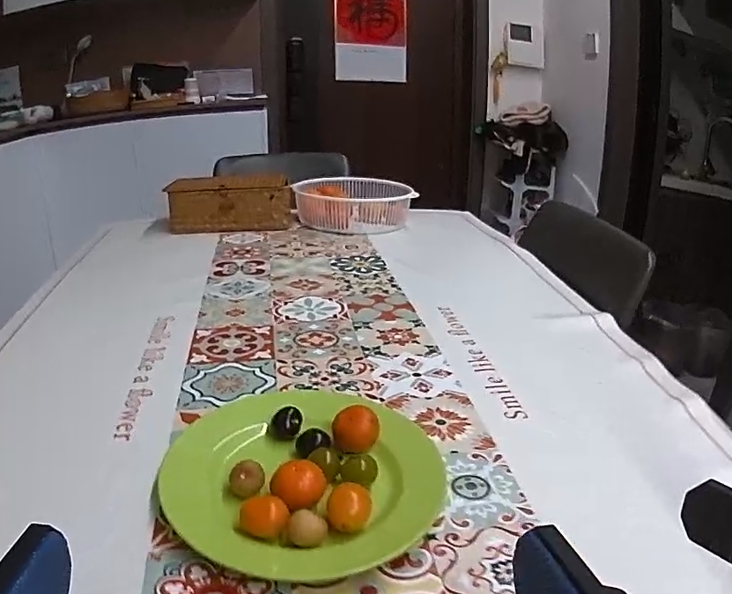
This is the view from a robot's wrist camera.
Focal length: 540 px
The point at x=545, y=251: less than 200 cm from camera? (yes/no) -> Yes.
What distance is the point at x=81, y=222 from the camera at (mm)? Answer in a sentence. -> The z-distance from the camera to the point at x=81, y=222 is 1911 mm.
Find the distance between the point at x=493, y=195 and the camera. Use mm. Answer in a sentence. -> In camera coordinates, the point at x=493, y=195 has a depth of 2441 mm.
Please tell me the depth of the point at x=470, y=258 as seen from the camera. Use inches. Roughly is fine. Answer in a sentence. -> From the viewpoint of this photo, the point at x=470, y=258 is 39 in away.
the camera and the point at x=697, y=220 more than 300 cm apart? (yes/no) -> No.
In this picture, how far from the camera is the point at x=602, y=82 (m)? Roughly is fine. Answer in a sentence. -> Relative to the camera, the point at x=602, y=82 sits at a depth of 1.86 m.
